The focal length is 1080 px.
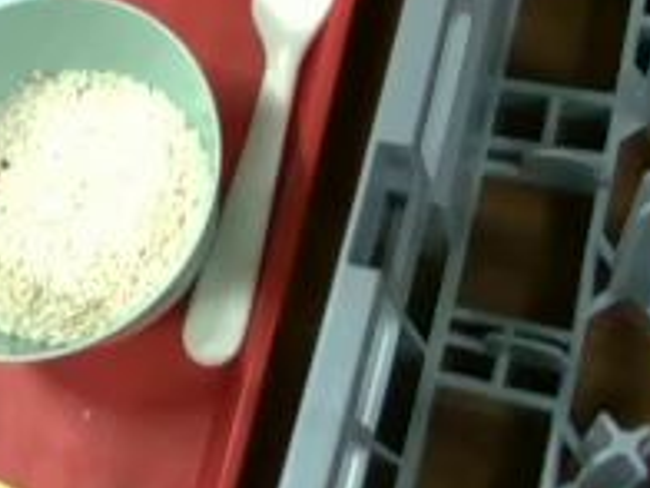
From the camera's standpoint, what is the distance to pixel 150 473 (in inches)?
13.09

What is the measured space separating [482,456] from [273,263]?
79mm

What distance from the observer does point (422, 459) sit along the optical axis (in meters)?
0.321

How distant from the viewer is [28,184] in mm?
349

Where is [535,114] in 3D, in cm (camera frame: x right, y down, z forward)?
(6.1, -3.9, 33.8)

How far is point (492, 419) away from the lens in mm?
321

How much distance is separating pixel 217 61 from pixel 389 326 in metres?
0.149

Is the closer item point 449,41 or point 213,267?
point 449,41

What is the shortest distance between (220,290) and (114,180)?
5.1 centimetres

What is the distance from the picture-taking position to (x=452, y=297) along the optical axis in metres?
0.320

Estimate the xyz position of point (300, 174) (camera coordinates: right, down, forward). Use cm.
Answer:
(-0.9, -2.2, 33.8)

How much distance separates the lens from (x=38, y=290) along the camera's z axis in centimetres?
34.1

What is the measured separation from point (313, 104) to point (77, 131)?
0.079 m

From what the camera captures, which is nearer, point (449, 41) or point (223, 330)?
point (449, 41)

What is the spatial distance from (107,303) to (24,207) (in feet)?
0.147

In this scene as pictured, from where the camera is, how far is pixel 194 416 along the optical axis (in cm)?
33.5

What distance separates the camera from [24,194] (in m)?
0.349

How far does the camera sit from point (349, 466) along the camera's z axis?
0.804 ft

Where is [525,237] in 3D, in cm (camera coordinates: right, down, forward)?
(5.6, -0.3, 33.2)

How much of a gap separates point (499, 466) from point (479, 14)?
0.123 meters
